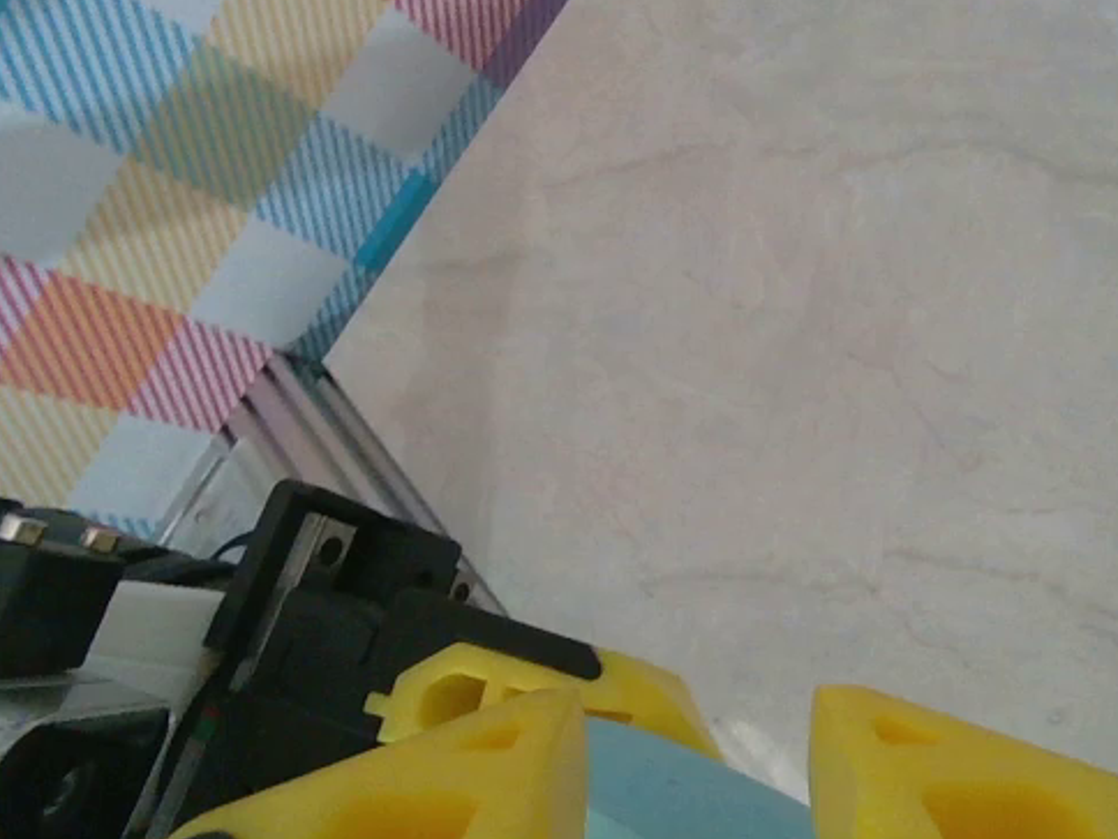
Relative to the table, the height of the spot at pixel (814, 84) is 0.0 cm.
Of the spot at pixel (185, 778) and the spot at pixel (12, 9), the spot at pixel (185, 778) is higher.
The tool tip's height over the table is 31.3 cm.
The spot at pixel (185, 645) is 30.2 cm above the table.
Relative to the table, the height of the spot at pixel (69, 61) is 21.2 cm.
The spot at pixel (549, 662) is 27.3 cm above the table.
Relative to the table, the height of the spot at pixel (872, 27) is 0.0 cm.
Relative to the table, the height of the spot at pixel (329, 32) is 9.7 cm.
